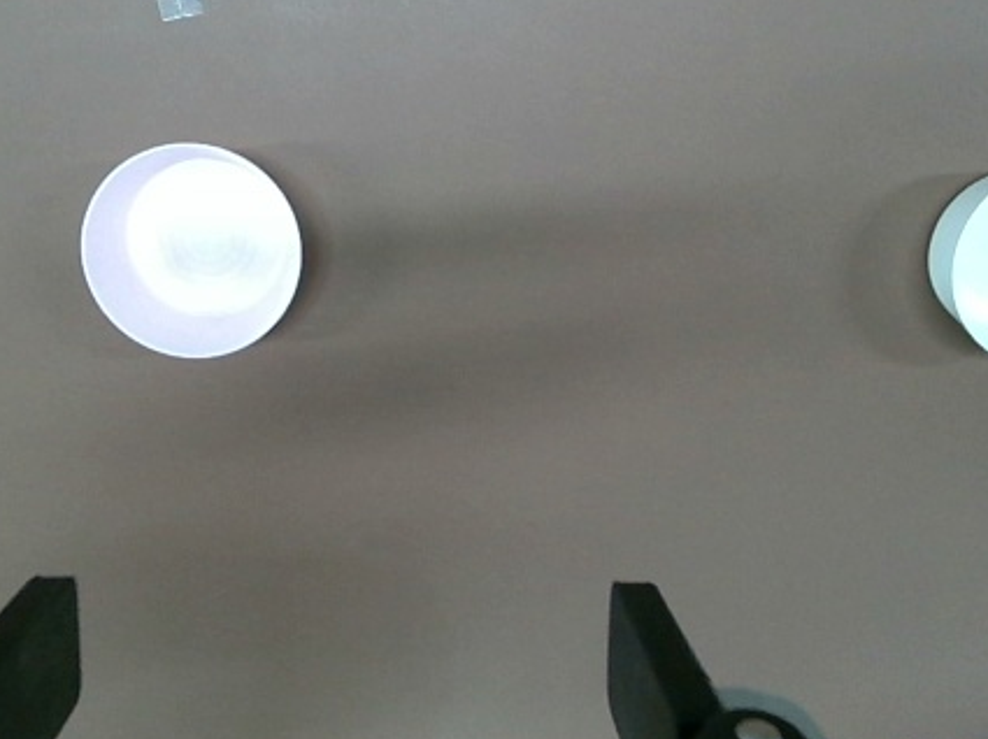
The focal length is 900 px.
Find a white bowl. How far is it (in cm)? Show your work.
Location: (189, 226)
Opposite edges: (82, 250), (301, 250)
Size in pixels = 301 - 82 = 219 px
True size ≈ 12.1 cm
Distance = focal length * true size / size in pixels = 900 * 12.1 / 219 = 49.7 cm
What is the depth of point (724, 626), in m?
0.590
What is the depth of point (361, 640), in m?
0.590
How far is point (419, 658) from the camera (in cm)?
59.4
